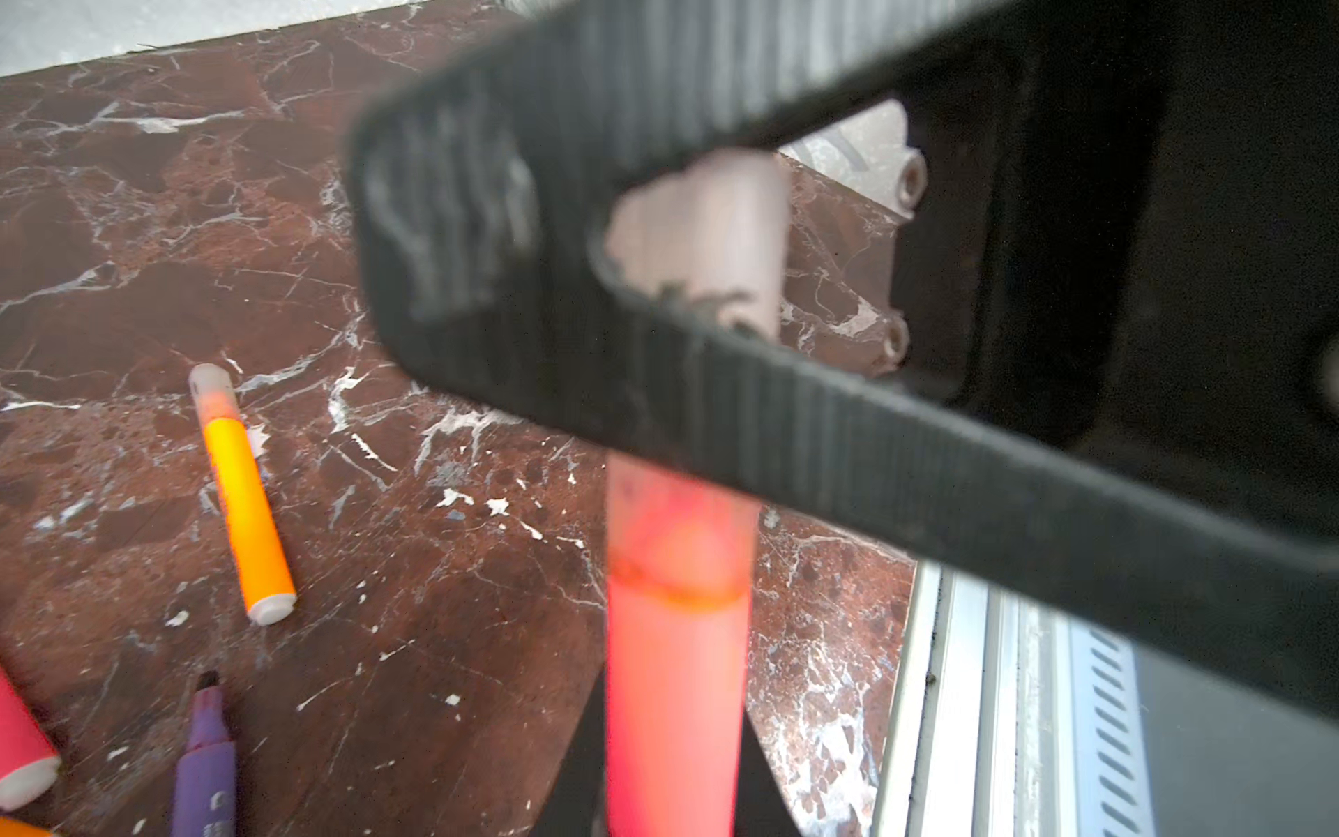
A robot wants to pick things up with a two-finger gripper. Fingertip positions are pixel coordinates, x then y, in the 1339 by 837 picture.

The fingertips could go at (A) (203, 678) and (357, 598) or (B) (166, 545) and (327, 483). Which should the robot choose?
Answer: B

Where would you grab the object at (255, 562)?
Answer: [[195, 506], [290, 469]]

